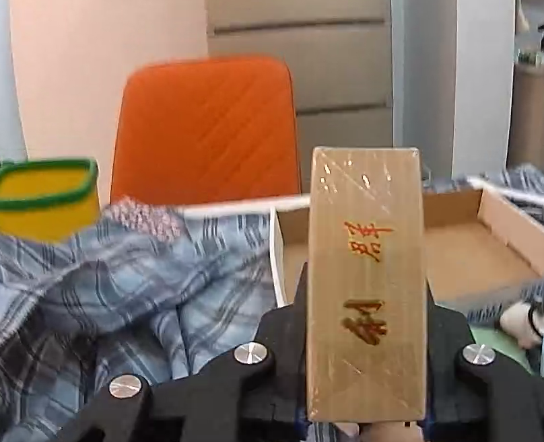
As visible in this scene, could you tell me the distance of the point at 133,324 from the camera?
0.961 feet

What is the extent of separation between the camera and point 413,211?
8.4 cm

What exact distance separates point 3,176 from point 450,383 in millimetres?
520

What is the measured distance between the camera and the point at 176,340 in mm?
279

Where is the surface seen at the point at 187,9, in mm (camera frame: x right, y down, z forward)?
(-357, -790, 1421)

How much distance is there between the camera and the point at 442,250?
39.1 centimetres

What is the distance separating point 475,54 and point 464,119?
8.87 inches

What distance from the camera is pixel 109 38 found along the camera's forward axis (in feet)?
4.74

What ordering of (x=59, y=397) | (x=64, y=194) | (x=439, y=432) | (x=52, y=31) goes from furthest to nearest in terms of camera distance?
1. (x=52, y=31)
2. (x=64, y=194)
3. (x=59, y=397)
4. (x=439, y=432)

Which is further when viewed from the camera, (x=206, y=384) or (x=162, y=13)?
(x=162, y=13)

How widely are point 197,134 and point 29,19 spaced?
129.4 cm

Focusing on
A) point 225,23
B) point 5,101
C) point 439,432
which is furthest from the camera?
point 5,101

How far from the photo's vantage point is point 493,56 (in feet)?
3.77

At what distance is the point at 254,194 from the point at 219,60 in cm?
24.7

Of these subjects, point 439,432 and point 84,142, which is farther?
point 84,142

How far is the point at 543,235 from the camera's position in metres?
0.31

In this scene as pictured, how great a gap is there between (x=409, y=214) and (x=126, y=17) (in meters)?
1.66

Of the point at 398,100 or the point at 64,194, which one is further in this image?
the point at 398,100

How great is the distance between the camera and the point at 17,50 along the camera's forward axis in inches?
55.67

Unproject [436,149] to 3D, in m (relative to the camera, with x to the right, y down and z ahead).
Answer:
(0.601, -0.260, 1.416)

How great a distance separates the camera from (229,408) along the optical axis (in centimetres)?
6.8

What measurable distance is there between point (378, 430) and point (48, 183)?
446mm

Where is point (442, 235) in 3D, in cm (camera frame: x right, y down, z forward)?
(18.0, 1.8, 41.6)
